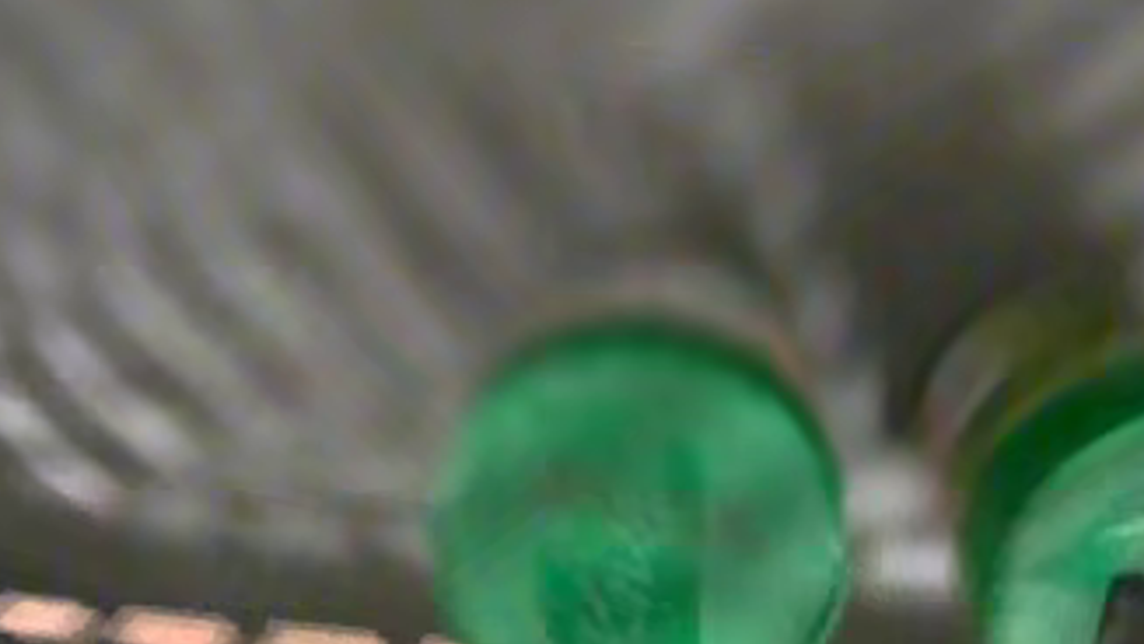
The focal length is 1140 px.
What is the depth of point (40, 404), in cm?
28.6
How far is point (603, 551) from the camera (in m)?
0.174
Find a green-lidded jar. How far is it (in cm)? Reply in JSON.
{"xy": [634, 516], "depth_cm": 17.2}
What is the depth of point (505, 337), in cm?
26.2
